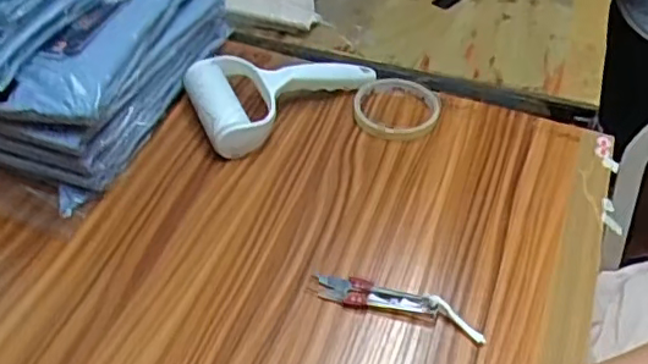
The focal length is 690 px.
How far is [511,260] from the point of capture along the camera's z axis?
57.9 cm

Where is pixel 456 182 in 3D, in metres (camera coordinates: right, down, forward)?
(0.125, 0.001, 0.650)

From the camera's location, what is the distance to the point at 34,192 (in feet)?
1.98

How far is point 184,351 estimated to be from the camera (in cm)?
51.7

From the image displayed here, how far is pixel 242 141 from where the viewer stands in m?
0.64

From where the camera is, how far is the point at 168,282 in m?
0.56

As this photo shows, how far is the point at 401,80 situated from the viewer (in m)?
0.73

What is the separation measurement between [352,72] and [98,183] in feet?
0.91

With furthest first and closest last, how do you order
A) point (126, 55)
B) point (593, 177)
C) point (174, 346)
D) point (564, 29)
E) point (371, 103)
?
point (564, 29) → point (371, 103) → point (593, 177) → point (126, 55) → point (174, 346)

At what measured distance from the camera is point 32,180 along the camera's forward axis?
1.990ft

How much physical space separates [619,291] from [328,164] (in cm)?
58.0

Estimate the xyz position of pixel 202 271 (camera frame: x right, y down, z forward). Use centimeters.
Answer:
(-10.0, 7.4, 56.7)

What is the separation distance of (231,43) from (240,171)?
188mm

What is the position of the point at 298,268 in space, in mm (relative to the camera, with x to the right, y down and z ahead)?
(-21, 71, 569)

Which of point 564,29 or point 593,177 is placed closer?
point 593,177

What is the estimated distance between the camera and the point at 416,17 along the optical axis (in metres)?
0.81

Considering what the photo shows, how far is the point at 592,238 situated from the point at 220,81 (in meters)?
0.38

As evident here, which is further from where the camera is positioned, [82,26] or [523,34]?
[523,34]

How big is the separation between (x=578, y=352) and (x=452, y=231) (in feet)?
0.47

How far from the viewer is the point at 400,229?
0.60 m

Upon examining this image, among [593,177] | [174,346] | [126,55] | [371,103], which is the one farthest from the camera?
[371,103]

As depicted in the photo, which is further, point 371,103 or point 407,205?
point 371,103

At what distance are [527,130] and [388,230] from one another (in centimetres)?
19.4
